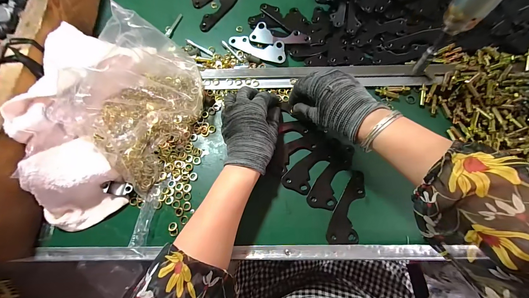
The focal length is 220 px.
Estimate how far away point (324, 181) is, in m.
0.333
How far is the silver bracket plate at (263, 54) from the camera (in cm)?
40.5
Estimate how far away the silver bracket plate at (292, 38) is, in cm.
40.3
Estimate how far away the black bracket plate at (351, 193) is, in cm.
32.2
